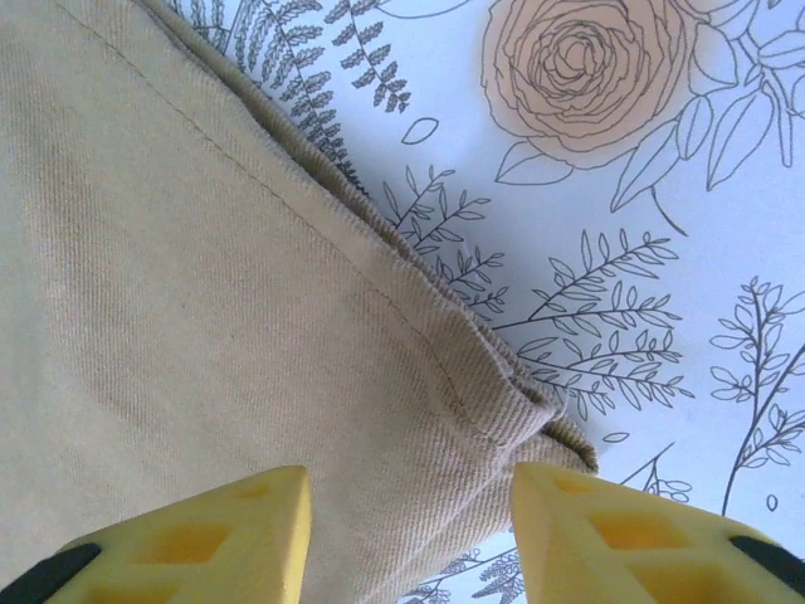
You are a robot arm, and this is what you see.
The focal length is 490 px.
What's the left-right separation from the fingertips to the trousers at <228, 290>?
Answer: left: 5.2cm
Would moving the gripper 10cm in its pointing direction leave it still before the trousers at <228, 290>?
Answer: no
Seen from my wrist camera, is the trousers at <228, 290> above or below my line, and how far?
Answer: up: 1.4cm
